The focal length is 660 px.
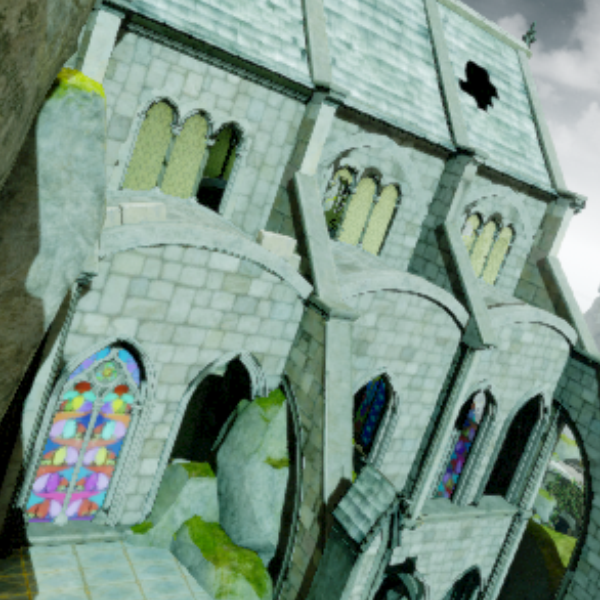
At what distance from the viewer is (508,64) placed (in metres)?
26.1

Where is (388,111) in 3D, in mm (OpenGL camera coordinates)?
(2784, 5898, -19759)

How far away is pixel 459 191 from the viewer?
20.9 metres

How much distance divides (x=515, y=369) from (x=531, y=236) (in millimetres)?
6035

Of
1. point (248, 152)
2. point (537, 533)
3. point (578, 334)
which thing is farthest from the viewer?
point (537, 533)

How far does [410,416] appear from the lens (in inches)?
784

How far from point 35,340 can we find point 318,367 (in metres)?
7.37

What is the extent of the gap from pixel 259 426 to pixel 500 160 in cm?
1323

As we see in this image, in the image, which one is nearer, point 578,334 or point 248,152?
point 248,152

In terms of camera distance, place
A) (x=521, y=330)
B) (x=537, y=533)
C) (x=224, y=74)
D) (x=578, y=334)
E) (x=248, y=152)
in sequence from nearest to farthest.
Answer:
(x=224, y=74) < (x=248, y=152) < (x=521, y=330) < (x=578, y=334) < (x=537, y=533)

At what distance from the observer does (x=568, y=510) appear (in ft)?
178

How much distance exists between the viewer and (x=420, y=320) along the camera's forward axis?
18.7m

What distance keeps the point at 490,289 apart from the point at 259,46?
11528 mm

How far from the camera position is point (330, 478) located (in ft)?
48.5

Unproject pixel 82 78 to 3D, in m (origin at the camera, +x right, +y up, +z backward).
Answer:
(-2.86, 2.99, -8.88)

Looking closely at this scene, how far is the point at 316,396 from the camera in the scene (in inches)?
610

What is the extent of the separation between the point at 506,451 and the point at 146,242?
17144 mm

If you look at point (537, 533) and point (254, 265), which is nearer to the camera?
point (254, 265)

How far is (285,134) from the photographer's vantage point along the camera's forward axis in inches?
716

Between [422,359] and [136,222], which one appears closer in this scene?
[136,222]

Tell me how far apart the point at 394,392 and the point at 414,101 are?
9.48 m

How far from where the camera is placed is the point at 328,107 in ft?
57.8

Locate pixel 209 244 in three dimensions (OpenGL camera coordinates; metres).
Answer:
(-1.90, 1.26, -14.50)
